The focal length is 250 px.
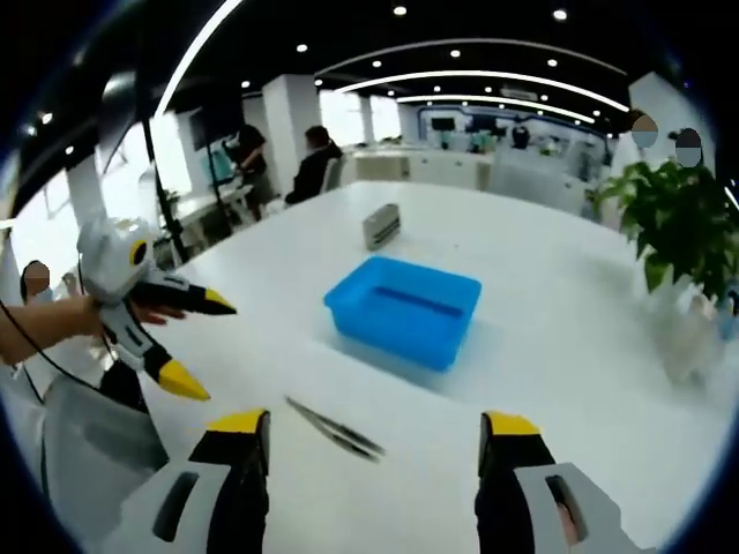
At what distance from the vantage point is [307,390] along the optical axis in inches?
9.89

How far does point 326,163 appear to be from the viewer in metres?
1.675

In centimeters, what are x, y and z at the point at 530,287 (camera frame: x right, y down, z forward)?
(27.1, -1.1, 35.9)

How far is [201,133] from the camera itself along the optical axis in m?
1.155

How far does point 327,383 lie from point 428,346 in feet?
0.390

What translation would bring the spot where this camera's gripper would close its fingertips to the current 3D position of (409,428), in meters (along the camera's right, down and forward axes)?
(0.031, 0.067, 0.082)

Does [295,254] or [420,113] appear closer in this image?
[295,254]

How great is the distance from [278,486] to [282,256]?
468 millimetres

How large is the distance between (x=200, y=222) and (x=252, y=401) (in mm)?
2870

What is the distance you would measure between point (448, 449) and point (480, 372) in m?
0.099

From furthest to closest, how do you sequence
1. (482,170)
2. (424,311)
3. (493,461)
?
(482,170) > (424,311) > (493,461)

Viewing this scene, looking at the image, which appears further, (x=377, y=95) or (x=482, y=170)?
(x=377, y=95)

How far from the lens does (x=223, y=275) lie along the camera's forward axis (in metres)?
0.496

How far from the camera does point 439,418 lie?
21.2cm

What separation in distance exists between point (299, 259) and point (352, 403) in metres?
0.360

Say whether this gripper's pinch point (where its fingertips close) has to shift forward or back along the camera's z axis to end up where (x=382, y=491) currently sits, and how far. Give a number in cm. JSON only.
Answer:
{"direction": "forward", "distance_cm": 3.4}

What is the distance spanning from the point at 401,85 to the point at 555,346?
20.661 feet

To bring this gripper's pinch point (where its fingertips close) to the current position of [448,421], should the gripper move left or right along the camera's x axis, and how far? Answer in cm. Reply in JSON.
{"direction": "right", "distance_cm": 7.0}

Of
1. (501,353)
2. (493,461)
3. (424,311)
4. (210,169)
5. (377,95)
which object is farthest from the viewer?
(377,95)

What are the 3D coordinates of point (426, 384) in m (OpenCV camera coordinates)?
(0.058, 0.097, 0.246)

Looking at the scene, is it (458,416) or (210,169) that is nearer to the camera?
(458,416)

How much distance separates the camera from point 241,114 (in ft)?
3.786

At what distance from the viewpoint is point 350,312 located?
285mm

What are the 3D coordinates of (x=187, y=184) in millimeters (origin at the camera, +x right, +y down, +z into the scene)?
(-3096, -1849, 2906)

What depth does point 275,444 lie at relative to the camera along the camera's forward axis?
0.197 metres

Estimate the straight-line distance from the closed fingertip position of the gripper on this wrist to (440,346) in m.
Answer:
0.128

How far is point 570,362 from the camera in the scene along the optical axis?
0.229m
